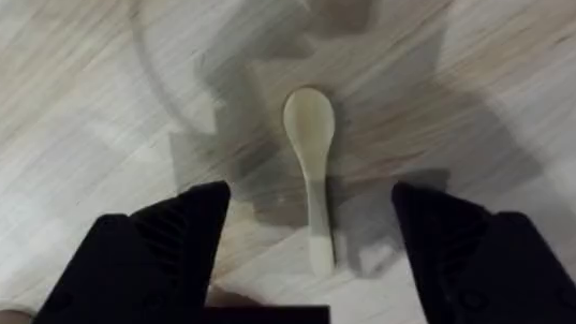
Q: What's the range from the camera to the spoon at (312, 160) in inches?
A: ~7.8 inches
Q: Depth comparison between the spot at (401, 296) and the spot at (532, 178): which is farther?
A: The spot at (401, 296)
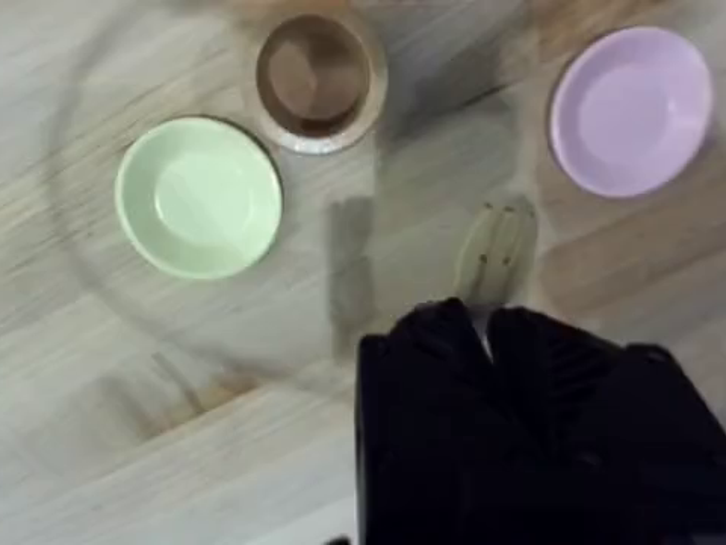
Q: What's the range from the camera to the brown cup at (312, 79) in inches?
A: ~10.0 inches
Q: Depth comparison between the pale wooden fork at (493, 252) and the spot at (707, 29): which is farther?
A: The spot at (707, 29)
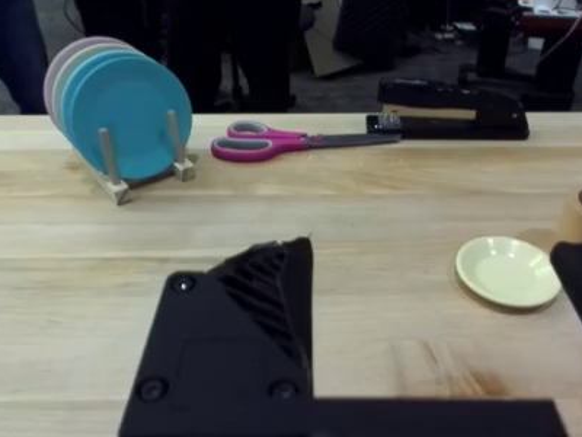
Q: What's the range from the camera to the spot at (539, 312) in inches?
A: ~15.2 inches
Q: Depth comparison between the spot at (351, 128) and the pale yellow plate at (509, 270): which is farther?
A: The spot at (351, 128)
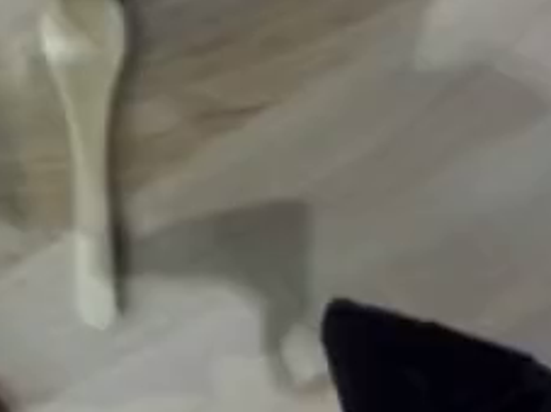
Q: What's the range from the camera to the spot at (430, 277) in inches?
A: ~11.4 inches
